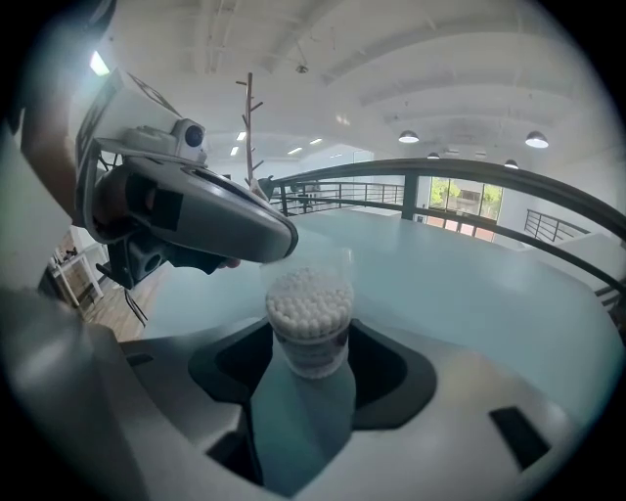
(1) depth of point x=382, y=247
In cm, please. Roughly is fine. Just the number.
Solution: 34
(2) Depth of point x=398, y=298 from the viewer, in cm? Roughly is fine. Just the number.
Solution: 18
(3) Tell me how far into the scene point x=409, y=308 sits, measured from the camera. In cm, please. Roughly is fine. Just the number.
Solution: 16
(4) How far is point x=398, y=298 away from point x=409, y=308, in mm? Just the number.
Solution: 21
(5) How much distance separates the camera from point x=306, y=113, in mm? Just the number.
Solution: 3076
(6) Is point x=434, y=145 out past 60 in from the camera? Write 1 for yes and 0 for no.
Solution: 1
